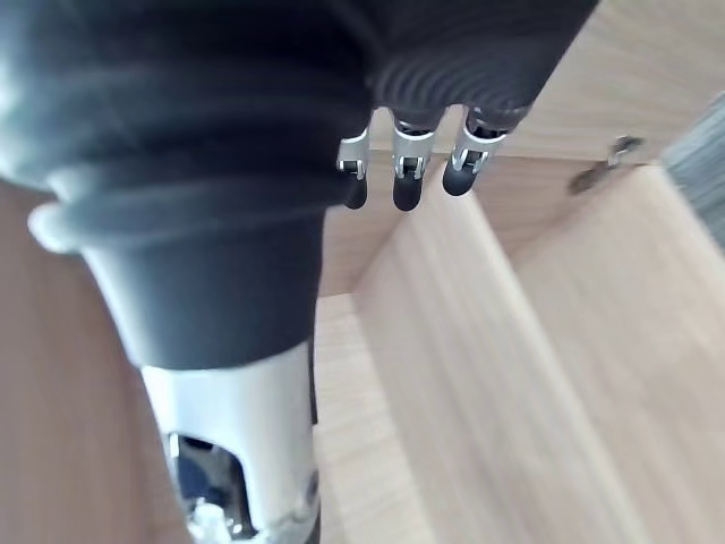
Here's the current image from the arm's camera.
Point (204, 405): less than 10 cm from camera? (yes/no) yes
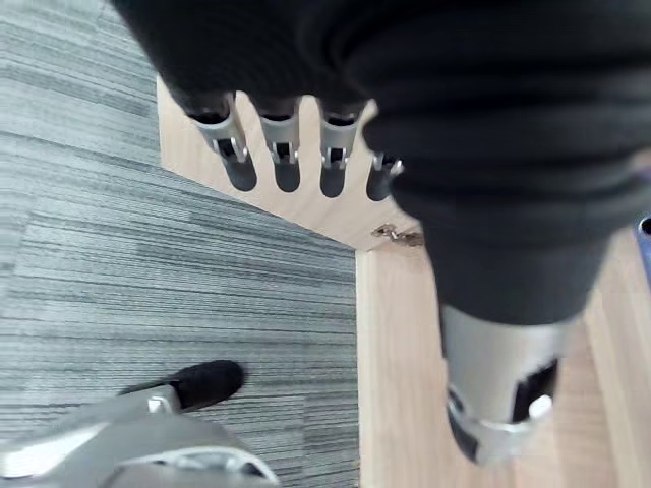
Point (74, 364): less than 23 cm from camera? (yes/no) no
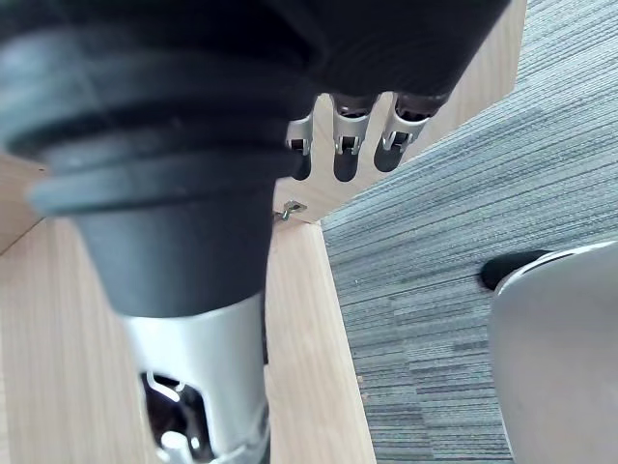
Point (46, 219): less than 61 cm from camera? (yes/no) yes
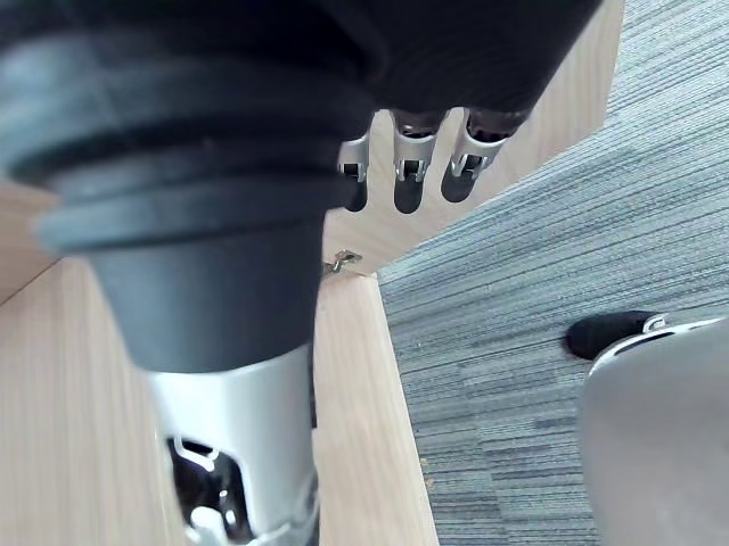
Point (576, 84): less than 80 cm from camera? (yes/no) yes
